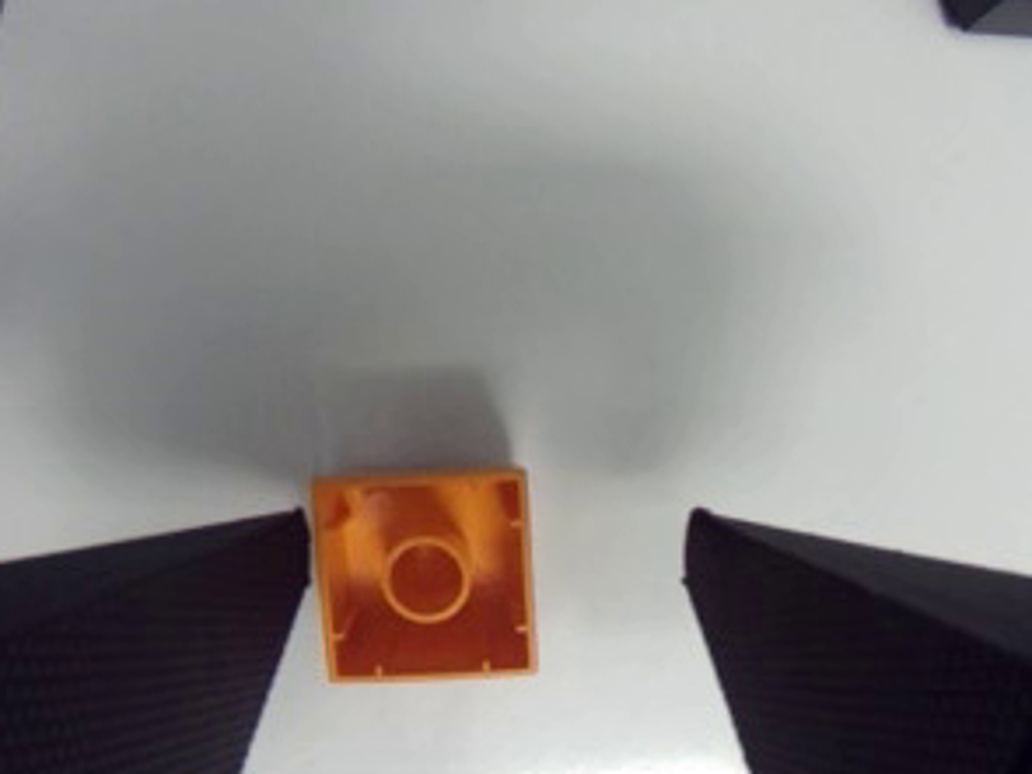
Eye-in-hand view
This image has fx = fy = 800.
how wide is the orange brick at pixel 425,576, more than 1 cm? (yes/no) Yes.
